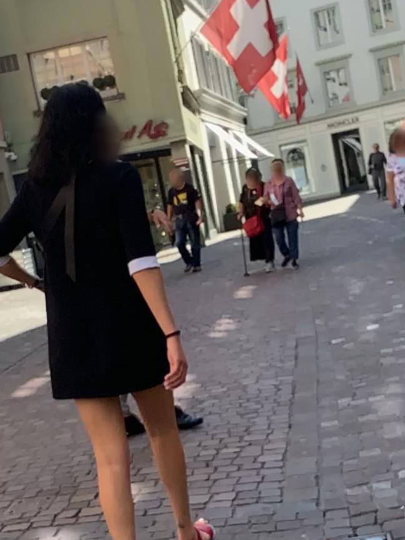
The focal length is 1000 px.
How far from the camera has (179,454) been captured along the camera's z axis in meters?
3.61

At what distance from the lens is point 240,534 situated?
3770mm

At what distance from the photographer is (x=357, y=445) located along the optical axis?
4.69 metres

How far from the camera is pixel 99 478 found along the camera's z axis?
318 cm
